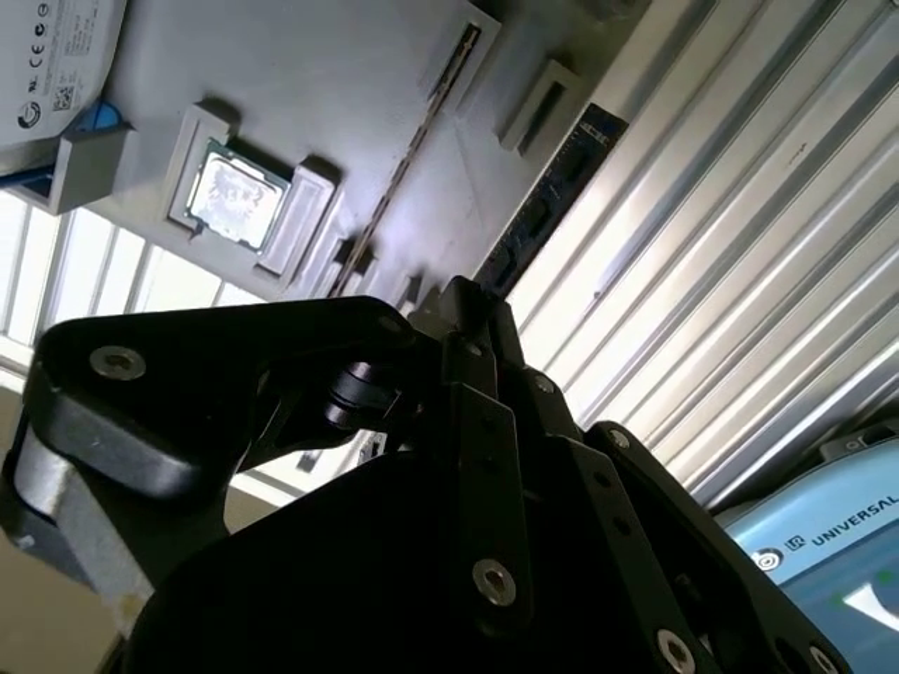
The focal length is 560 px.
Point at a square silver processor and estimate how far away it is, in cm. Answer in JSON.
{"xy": [235, 200], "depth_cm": 23.5}
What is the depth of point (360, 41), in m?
0.214
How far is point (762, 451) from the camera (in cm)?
30.7
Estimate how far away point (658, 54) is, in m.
0.217
